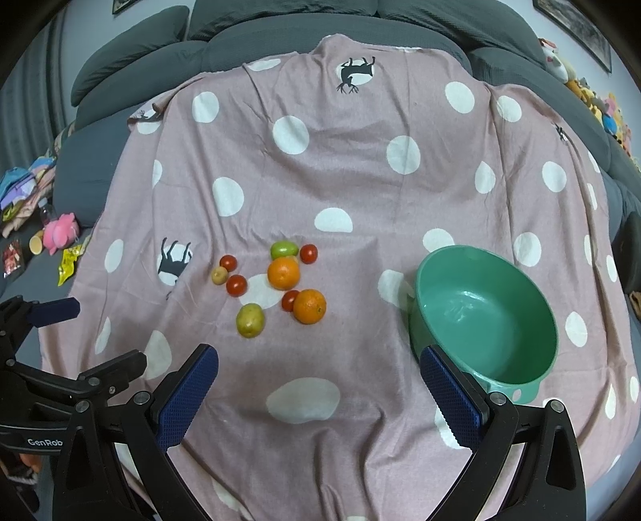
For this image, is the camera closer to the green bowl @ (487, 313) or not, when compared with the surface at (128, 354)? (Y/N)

N.

